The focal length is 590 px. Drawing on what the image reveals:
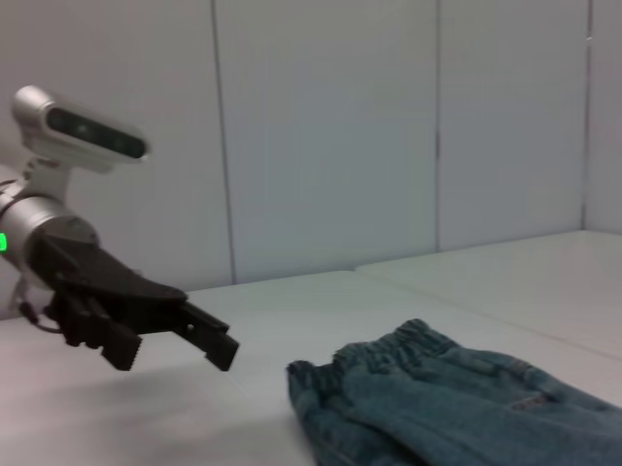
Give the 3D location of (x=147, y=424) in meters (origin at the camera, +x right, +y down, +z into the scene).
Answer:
(-0.130, 0.145, 0.452)

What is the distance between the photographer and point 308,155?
0.89m

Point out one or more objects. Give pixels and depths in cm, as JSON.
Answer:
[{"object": "shorts", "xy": [458, 408], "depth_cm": 43.4}]

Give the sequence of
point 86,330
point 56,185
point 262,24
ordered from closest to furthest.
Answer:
point 86,330, point 56,185, point 262,24

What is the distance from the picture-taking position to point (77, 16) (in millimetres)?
711

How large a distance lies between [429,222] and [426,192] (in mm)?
54

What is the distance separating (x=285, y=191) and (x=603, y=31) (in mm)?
712

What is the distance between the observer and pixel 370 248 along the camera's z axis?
97.3cm

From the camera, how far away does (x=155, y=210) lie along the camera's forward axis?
790 mm

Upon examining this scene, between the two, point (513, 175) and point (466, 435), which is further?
point (513, 175)

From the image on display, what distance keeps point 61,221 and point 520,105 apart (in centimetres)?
88.1

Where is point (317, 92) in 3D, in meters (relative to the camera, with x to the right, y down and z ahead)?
(0.000, -0.211, 0.877)

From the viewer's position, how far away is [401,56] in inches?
36.95

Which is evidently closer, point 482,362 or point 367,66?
point 482,362

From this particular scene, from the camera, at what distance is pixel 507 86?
41.67 inches

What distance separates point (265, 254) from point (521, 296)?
1.190 feet

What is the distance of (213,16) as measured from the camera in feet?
2.57

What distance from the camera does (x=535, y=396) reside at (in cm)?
44.4
